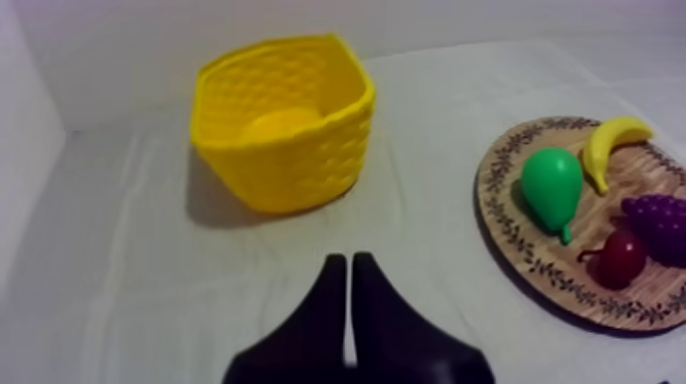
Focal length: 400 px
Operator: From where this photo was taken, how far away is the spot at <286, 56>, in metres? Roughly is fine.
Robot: 0.52
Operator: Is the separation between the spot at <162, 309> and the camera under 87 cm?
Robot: Yes.
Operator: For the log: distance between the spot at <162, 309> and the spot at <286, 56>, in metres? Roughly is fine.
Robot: 0.37
